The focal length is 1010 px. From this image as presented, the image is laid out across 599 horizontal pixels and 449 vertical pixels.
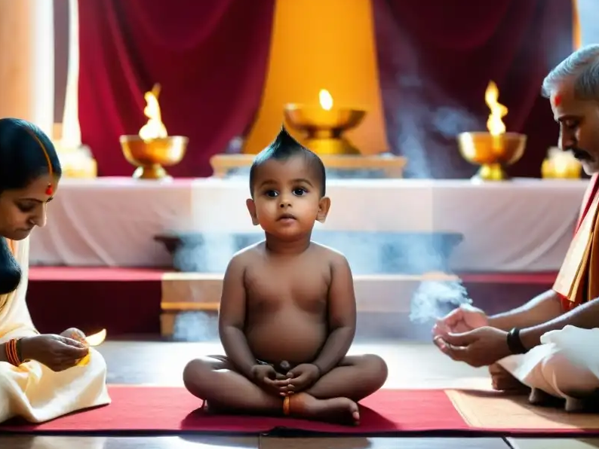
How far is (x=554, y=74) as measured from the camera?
2.87m

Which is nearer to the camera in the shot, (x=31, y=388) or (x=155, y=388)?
(x=31, y=388)

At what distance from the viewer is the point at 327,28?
754cm

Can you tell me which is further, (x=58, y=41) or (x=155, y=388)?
(x=58, y=41)

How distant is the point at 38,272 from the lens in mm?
4822

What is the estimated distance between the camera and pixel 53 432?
8.10 ft

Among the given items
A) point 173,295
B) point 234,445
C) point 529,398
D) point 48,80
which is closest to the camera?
point 234,445

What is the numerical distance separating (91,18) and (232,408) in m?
4.81

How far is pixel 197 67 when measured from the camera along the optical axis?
22.9 feet

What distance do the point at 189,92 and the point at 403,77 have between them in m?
1.49

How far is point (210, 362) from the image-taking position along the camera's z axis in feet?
8.80

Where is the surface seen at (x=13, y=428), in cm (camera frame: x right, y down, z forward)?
(-70, 50, 249)

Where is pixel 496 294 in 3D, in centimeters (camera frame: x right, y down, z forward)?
(90, 32, 459)

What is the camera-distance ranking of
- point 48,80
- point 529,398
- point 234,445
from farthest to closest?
1. point 48,80
2. point 529,398
3. point 234,445

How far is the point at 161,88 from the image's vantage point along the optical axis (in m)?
6.98

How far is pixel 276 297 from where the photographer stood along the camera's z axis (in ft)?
9.00

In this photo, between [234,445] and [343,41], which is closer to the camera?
[234,445]

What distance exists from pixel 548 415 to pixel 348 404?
569 mm

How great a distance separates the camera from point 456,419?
260cm

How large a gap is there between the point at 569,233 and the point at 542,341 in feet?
8.37

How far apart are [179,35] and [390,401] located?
4.58 m

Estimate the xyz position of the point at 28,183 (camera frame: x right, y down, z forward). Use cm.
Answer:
(-68, -10, 252)

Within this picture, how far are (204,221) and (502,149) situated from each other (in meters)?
1.72
